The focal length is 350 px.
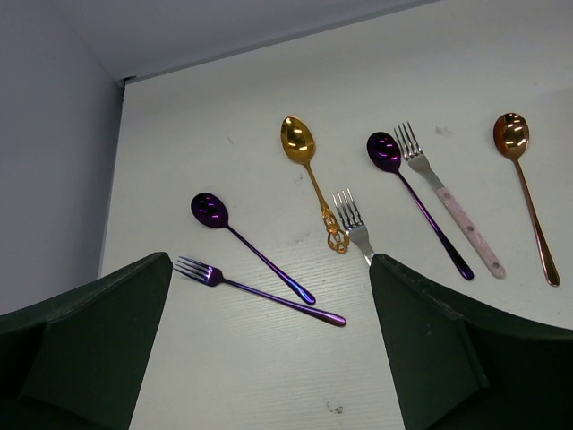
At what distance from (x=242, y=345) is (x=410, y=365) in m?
0.310

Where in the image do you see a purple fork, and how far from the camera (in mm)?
(260, 291), 408 mm

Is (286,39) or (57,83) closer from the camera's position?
(57,83)

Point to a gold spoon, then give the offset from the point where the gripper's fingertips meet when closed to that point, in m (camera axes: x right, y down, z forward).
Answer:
[298,139], offset (0.026, -0.125, 0.315)

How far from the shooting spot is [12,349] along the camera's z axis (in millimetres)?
64

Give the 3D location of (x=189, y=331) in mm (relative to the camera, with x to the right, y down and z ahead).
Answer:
(-109, 130, 408)

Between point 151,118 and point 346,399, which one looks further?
point 151,118

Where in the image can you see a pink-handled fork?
[448,202]

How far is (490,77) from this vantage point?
1.549ft

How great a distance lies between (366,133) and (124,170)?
14.61 inches

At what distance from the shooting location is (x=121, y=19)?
57.3 centimetres

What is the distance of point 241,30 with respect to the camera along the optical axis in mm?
618

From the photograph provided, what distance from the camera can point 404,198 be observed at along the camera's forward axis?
42.2 centimetres

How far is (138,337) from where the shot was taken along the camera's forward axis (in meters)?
0.118

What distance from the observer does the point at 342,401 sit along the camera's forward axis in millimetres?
342

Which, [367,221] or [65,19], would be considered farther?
[65,19]

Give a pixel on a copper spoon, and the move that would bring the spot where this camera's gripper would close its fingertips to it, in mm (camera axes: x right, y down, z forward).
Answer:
(512, 134), offset (274, -117, 255)

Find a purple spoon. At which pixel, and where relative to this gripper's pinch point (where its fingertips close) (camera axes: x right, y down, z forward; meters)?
(210, 210), offset (-0.087, -0.029, 0.301)

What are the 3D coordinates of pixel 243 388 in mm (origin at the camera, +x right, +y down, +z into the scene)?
(-41, 177, 368)

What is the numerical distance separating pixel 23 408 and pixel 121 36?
0.679 metres

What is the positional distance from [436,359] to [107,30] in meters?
0.702

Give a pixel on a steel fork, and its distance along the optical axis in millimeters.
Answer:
(349, 215), 426 millimeters

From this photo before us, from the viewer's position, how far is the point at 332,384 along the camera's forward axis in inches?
13.81
